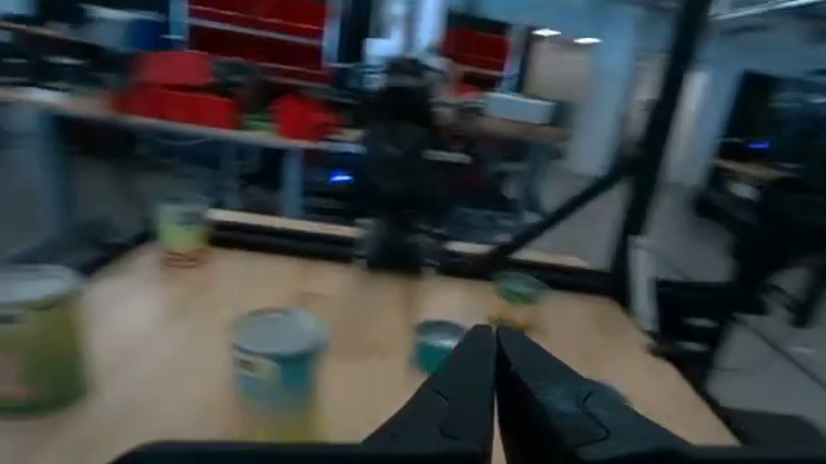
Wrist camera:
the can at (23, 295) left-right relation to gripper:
left
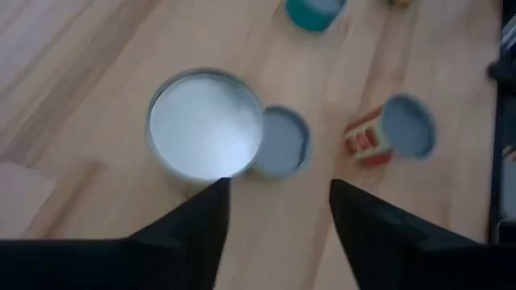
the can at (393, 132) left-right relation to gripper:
right
